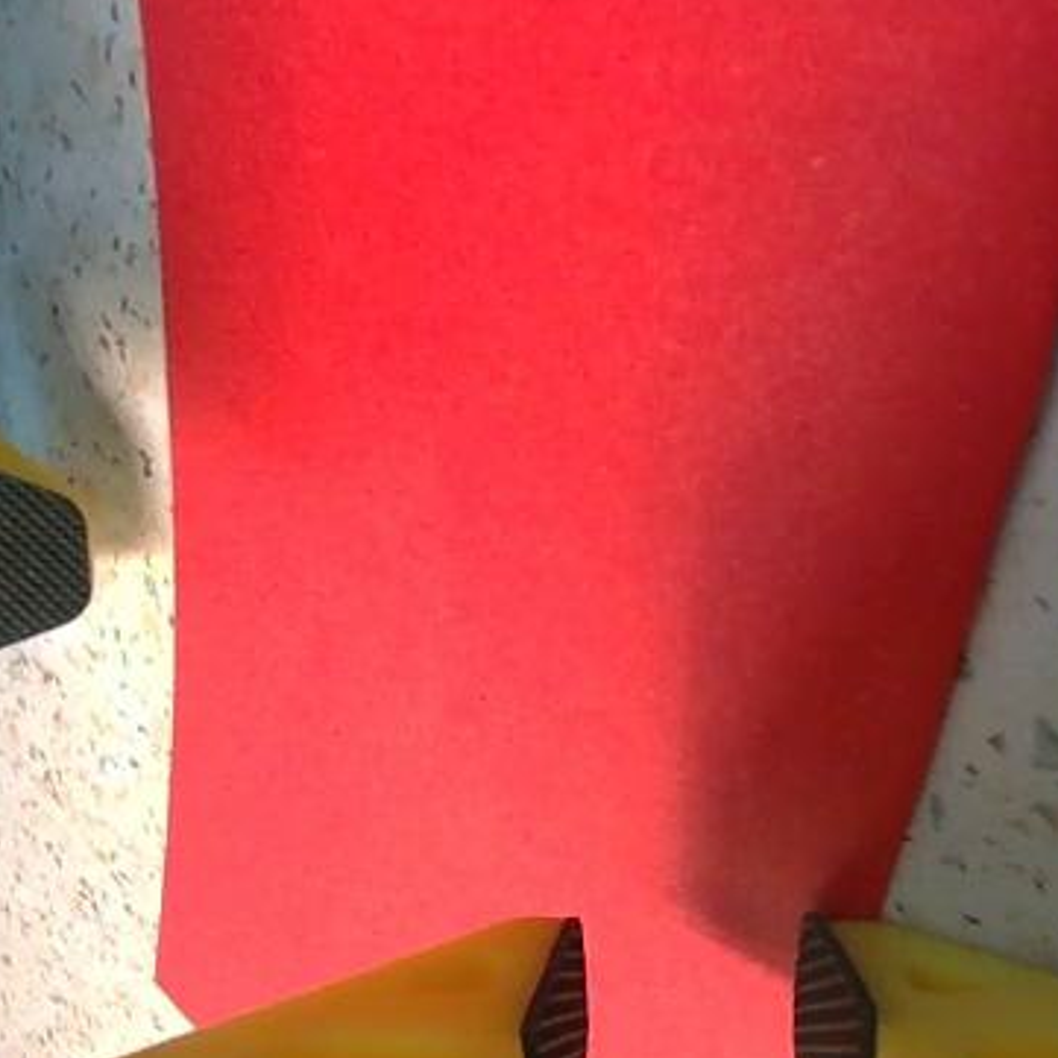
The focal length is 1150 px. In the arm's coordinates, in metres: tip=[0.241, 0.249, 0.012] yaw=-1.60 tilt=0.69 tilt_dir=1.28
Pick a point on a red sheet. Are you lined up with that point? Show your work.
Red sheet: pixel (628, 186)
Where the gripper would land if it went straight down: (741, 938)
Gap right in the picture ≈ -0.009 m
Gap up in the picture ≈ 0.062 m
Picture right, in the arm's axes = (cos(yaw), sin(yaw)) = (cos(-1.60), sin(-1.60)) = (-0.029, -1.000)
Picture up, in the arm's axes = (-sin(yaw), cos(yaw)) = (1.000, -0.029)
Move = gap right · picture right + gap up · picture up = -0.009 · (-0.029, -1.000) + 0.062 · (1.000, -0.029) = (0.062, 0.007) m
Goal = tip + move = (0.241, 0.249) + (0.062, 0.007) = (0.303, 0.256) m
Length of the move = √(0.062² + 0.007²) = 0.062 m
Lined up (within 0.02 m)? 0.062 ≥ 0.02, so no
